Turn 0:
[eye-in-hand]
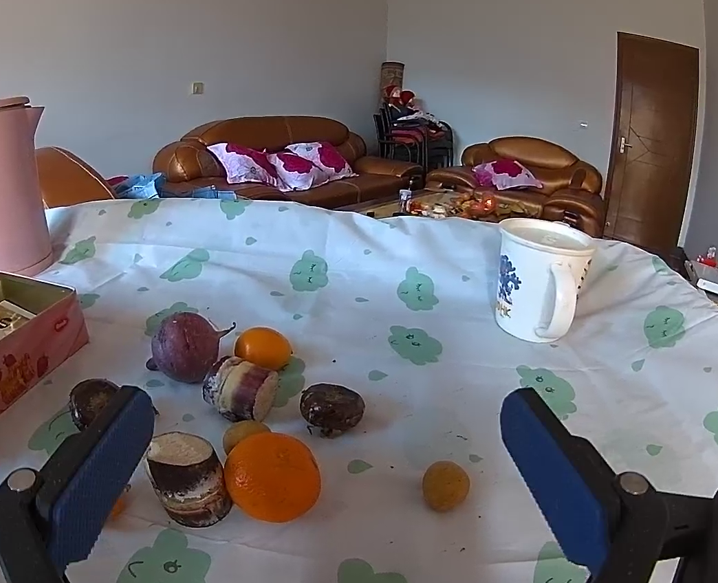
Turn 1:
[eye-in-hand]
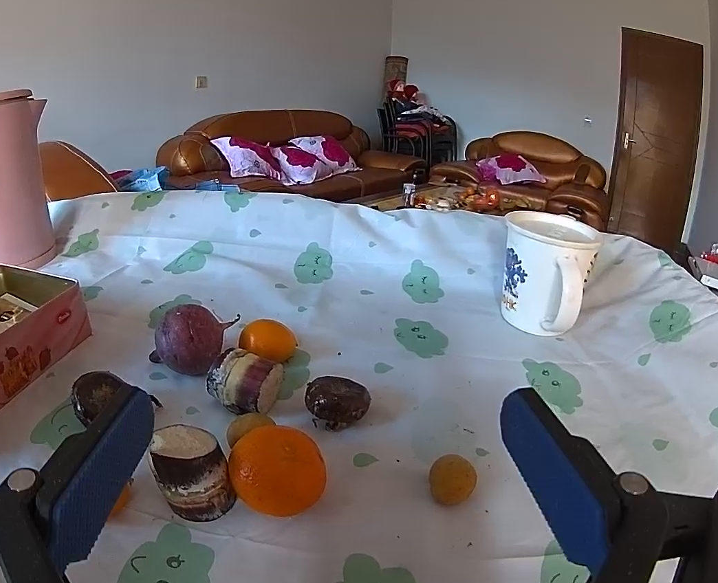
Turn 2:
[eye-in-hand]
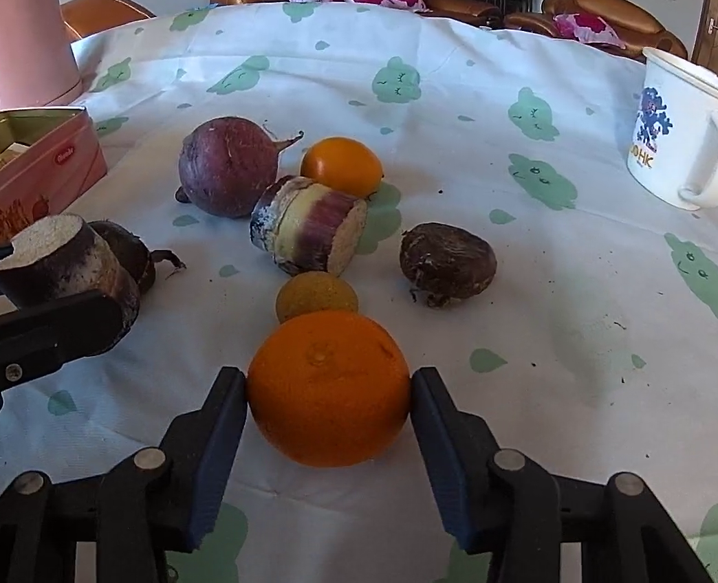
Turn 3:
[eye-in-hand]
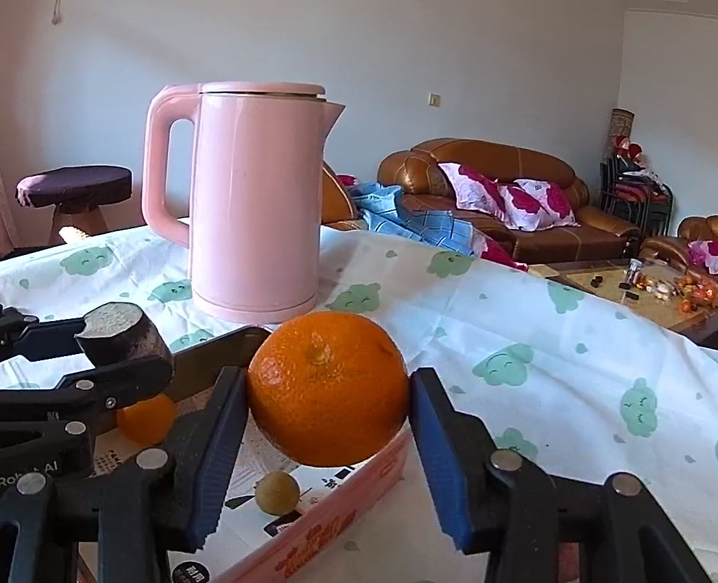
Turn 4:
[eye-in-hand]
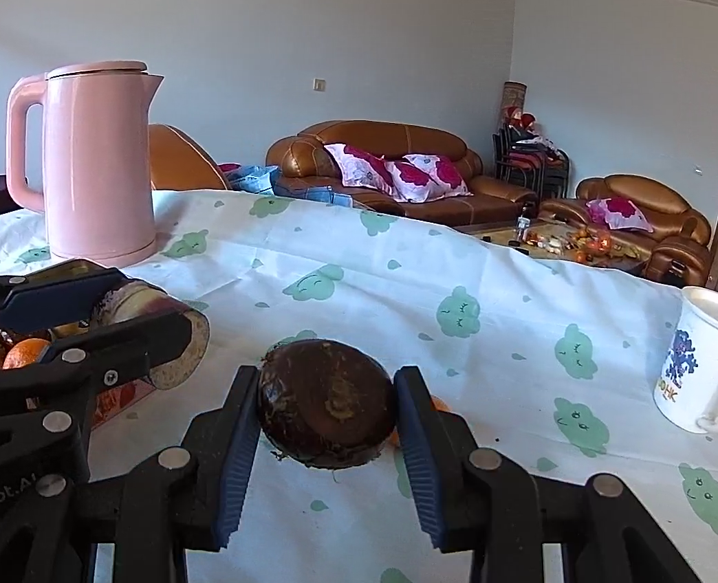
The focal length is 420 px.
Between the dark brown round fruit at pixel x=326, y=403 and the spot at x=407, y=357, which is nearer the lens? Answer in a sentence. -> In the comparison between the spot at x=407, y=357 and the dark brown round fruit at pixel x=326, y=403, the closer to the camera is the dark brown round fruit at pixel x=326, y=403.
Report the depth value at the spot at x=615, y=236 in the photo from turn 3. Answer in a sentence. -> Along the camera's viewing axis, the spot at x=615, y=236 in the photo from turn 3 is 2.820 m out.
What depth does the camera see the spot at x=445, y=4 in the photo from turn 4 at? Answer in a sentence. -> The camera sees the spot at x=445, y=4 in the photo from turn 4 at a depth of 3.213 m.
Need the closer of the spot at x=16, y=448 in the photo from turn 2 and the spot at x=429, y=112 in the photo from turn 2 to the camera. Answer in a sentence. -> Of the spot at x=16, y=448 in the photo from turn 2 and the spot at x=429, y=112 in the photo from turn 2, the shallower in depth is the spot at x=16, y=448 in the photo from turn 2.
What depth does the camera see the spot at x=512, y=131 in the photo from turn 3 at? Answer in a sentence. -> Along the camera's viewing axis, the spot at x=512, y=131 in the photo from turn 3 is 3.154 m out.
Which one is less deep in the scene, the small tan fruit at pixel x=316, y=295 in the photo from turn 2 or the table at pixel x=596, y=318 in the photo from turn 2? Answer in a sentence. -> Of the small tan fruit at pixel x=316, y=295 in the photo from turn 2 and the table at pixel x=596, y=318 in the photo from turn 2, the shallower in depth is the small tan fruit.
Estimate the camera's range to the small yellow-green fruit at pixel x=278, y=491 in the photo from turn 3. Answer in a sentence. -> The small yellow-green fruit at pixel x=278, y=491 in the photo from turn 3 is at a depth of 0.203 m.
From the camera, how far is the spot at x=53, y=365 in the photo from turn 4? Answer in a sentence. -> As far as I can tell, the spot at x=53, y=365 in the photo from turn 4 is 0.087 m from the camera.
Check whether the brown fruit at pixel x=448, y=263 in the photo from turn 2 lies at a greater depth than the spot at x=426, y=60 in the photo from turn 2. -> No.
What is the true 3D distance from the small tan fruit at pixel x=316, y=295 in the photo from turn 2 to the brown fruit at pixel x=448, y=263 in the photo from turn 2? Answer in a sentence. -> A straight line from the small tan fruit at pixel x=316, y=295 in the photo from turn 2 to the brown fruit at pixel x=448, y=263 in the photo from turn 2 would be 0.050 m long.
